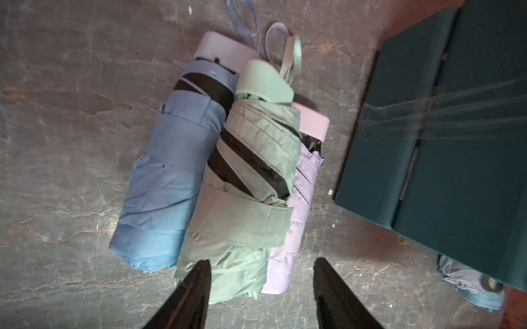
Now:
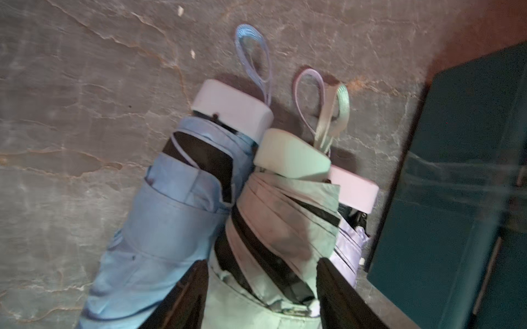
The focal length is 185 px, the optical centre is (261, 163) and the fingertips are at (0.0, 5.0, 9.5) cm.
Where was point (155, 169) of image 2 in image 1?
[170, 103]
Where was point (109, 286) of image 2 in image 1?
[146, 188]
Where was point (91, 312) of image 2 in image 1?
[133, 208]
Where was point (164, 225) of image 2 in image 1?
[186, 141]
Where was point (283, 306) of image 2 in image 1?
[272, 200]
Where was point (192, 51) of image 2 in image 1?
[190, 7]
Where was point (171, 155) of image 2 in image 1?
[185, 89]
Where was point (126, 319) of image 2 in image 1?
[163, 209]
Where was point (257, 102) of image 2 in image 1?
[249, 49]
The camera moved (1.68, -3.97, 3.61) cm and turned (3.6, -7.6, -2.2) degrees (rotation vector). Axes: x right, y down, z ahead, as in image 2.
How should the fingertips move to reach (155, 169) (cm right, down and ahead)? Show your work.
In image 1: (170, 103)
Lens distortion: small, but non-square pixels can throw off triangulation
Depth ~ 10.5 cm
Right of the camera = (x - centre x) * depth / focal length = (155 - 261) * 10.5 / 185 = -6.0 cm
Down from the camera = (y - centre y) * depth / focal length = (169 - 163) * 10.5 / 185 = 0.3 cm
Offset = (right, down, depth) - fingertips = (-6.0, 0.3, 10.5) - (0.0, 5.0, 9.5) = (-6.0, -4.7, 1.0) cm
If I closed now, would that point be between the fingertips? no
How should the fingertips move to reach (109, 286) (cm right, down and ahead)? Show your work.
In image 1: (146, 188)
Lens distortion: small
Without the rotation = (146, 188) rotated by (-3.6, 7.6, 2.2) degrees = (176, 194)
Disparity in y = 194 - 286 = -92 px
Pixels from centre = 194 - 163 = 31 px
Depth = (focal length * move down - pixels from centre * move ahead) / disparity = (185 * (-3.97) - 31 * 3.61) / (-92) = (-734.45 - 111.91) / (-92) = -846.36 / (-92) = 9.2 cm
Right of the camera ~ -7.6 cm
Down from the camera ~ 5.8 cm
Offset = (right, down, depth) - fingertips = (-7.6, 5.8, 9.2) - (0.0, 5.0, 9.5) = (-7.6, 0.8, -0.3) cm
If I closed now, would that point be between the fingertips? no
